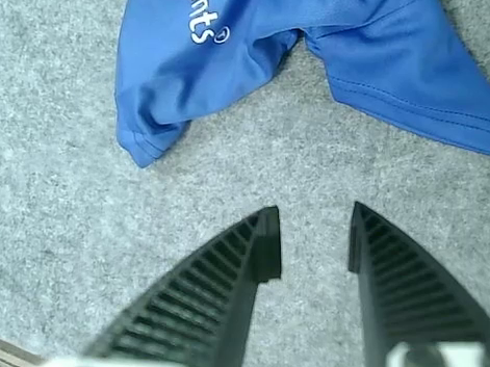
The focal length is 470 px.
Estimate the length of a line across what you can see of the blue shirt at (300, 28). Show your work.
True size ≈ 20.6 cm
Opposite edges: (121, 28), (454, 28)
Apparent size = 454 − 121 = 333 px
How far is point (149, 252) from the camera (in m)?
0.323
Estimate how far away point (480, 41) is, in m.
0.267
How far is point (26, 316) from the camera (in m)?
0.350
